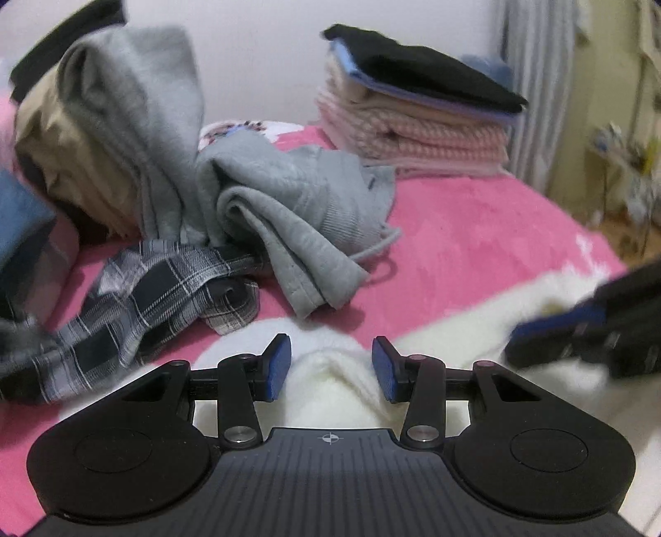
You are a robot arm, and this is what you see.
[INFO] the plaid shirt located at (157, 298) depth (from camera) (centimeters): 15.9
[INFO] 3D distance between the white fluffy garment located at (331, 393) and the plaid shirt located at (157, 298) (centimeters): 11.1
[INFO] measured depth of the grey hoodie located at (136, 108) (centimeters): 15.5
[INFO] the pink blanket located at (475, 231) camera distance (centimeters): 27.2
